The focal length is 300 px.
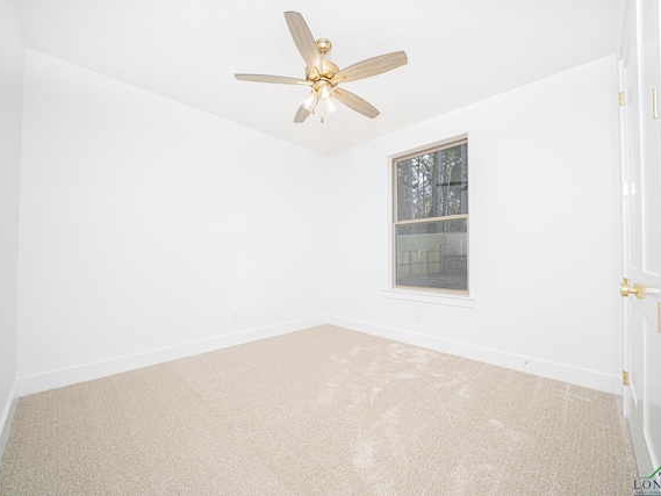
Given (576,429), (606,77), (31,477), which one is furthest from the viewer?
(606,77)

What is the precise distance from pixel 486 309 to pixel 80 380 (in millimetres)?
3690

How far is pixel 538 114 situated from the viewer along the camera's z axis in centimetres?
260

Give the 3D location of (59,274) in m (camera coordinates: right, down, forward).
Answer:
(-2.21, 0.22, 2.49)

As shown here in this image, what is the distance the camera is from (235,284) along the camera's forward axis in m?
3.59

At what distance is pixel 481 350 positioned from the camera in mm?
2885

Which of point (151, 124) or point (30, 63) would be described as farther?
point (151, 124)

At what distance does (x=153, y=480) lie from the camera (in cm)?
142

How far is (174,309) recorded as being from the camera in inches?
123

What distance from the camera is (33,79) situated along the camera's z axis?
7.84 feet

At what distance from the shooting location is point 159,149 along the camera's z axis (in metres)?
3.05

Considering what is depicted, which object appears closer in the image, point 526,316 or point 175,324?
point 526,316

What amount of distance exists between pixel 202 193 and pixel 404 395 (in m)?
2.85

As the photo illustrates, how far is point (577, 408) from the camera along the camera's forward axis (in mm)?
1962

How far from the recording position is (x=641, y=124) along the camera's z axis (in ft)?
4.15

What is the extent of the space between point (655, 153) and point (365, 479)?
177 centimetres

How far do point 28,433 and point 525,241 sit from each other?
3.86 meters

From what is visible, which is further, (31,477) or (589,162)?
(589,162)

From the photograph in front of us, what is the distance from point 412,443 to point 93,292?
2.81 m

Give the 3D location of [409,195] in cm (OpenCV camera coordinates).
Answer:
(103, -67, 378)

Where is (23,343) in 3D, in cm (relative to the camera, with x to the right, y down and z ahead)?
(-233, 73, 232)

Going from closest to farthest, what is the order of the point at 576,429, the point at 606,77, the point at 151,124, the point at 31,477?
the point at 31,477 < the point at 576,429 < the point at 606,77 < the point at 151,124

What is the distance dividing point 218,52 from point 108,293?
2270 millimetres
